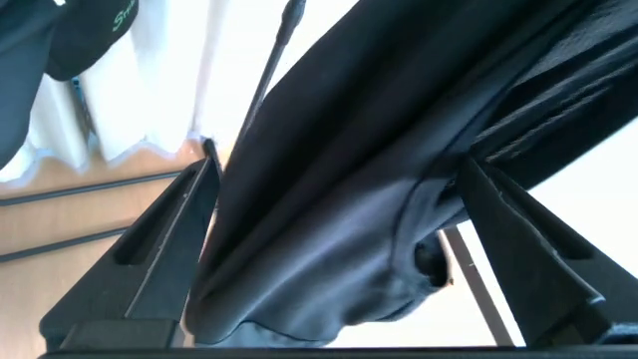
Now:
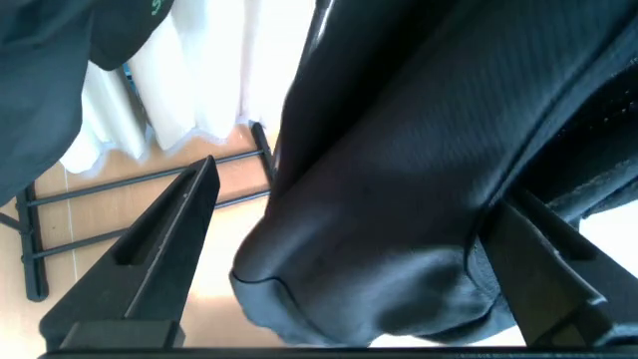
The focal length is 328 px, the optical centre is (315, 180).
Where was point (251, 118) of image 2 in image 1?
[203, 134]
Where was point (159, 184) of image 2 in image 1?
[102, 196]
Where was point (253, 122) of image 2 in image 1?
[205, 138]
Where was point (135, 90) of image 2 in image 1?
[81, 99]
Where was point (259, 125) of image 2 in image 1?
[211, 141]
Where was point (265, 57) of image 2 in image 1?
[222, 77]
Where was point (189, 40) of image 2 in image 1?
[146, 56]
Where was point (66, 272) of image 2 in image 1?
out of view
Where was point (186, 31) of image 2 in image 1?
[144, 48]
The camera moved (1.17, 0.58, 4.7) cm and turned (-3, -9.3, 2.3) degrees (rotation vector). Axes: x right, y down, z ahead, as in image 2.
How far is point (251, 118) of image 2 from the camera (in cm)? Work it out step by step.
Match in image 1: (203, 134)
Lens distortion: small
With the camera's turn undone = (203, 134) rotated by (3, 9.3, -2.3) degrees = (257, 122)
Disparity in x = 257 - 251 = 6 px, too small to triangulate
Depth ≈ 125.7 cm
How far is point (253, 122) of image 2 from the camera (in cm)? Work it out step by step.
Match in image 1: (205, 138)
Lens distortion: small
With the camera's turn undone = (205, 138) rotated by (3, 9.3, -2.3) degrees = (259, 126)
Disparity in x = 259 - 253 = 6 px, too small to triangulate
Depth ≈ 127.5 cm
